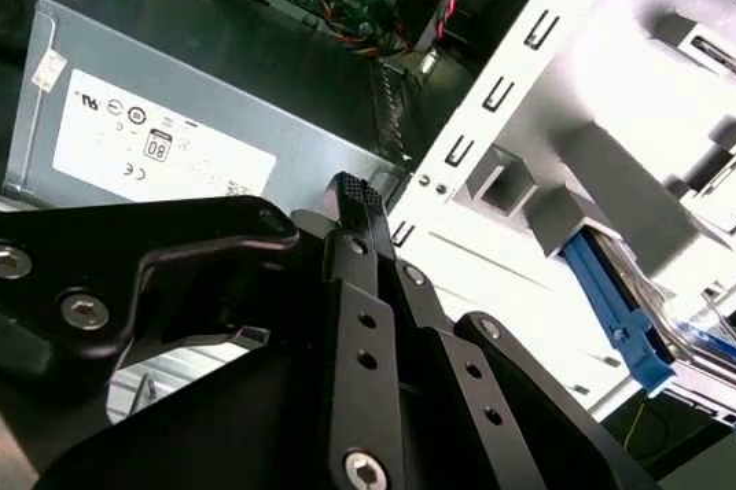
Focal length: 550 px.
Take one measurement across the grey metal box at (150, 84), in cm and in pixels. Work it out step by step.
Physical span ≈ 15.0 cm
Endpoints: (23, 82), (372, 90)
Apparent span = √((372 - 23)² + (90 - 82)²) = 349 px
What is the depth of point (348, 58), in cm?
29.6
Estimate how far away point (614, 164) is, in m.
0.312
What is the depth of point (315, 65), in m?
0.256
